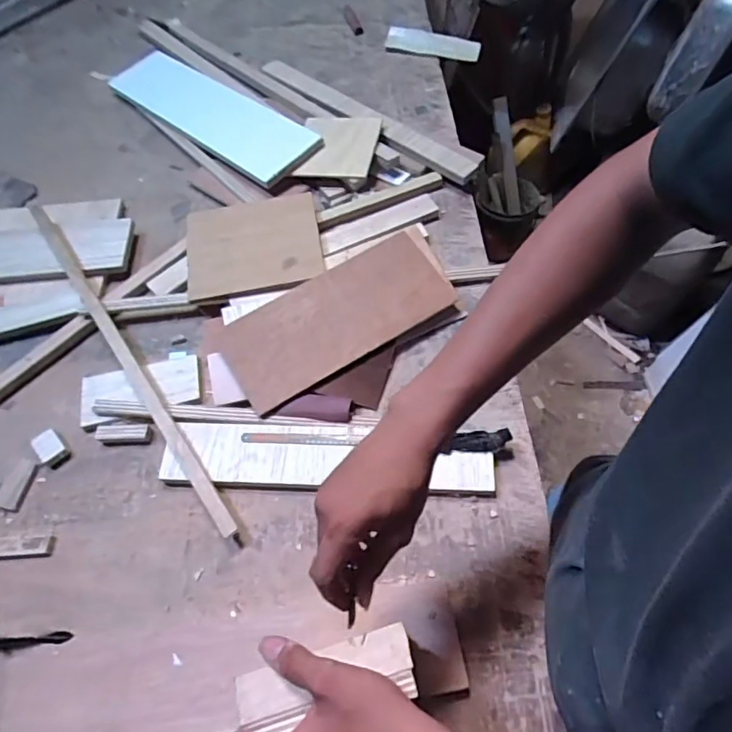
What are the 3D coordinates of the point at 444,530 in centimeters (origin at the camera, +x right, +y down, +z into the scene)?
(9.0, 18.8, 60.1)

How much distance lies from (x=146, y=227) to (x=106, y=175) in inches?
9.47

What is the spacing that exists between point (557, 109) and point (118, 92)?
1.275 m

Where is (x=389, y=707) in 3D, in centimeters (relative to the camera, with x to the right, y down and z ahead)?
(1.5, 21.9, 33.8)

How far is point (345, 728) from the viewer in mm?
336

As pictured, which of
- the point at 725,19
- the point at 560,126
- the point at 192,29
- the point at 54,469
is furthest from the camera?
the point at 560,126

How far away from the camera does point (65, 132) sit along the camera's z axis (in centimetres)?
115.9

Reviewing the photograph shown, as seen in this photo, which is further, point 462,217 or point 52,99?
point 52,99

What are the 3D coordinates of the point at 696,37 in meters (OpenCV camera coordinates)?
(0.773, -0.768, 1.235)

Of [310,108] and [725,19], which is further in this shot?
[725,19]

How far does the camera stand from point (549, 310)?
0.374m

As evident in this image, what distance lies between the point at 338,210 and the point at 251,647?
2.131 ft

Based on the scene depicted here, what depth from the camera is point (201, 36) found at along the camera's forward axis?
128.3cm

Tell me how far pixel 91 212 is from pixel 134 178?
142 mm

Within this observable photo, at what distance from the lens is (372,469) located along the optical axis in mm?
396

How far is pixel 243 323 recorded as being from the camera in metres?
0.715

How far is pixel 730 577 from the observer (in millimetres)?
231

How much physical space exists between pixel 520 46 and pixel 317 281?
1.274 m

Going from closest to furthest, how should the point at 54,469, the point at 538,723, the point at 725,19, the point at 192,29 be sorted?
the point at 538,723, the point at 54,469, the point at 725,19, the point at 192,29

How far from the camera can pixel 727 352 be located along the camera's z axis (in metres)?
0.269

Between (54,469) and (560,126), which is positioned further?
(560,126)

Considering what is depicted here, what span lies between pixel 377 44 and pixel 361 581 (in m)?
1.177

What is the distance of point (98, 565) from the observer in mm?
615
